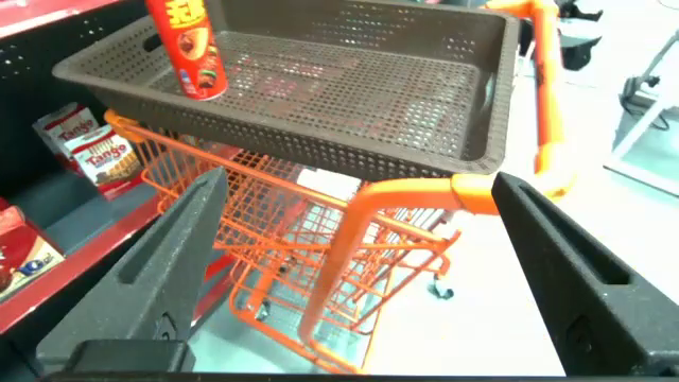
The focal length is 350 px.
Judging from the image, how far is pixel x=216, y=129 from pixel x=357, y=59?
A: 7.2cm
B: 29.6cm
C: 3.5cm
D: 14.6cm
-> B
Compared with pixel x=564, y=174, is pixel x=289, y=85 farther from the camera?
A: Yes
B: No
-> A
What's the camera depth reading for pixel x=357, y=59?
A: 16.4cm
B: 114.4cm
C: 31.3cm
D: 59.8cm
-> D
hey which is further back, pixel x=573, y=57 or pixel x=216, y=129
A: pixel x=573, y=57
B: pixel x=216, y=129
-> A
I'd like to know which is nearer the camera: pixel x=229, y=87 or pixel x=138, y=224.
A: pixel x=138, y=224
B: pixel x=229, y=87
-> B
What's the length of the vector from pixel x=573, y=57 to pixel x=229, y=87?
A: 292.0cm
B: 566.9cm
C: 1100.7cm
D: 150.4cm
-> A
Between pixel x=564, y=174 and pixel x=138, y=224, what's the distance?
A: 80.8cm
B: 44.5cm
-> A
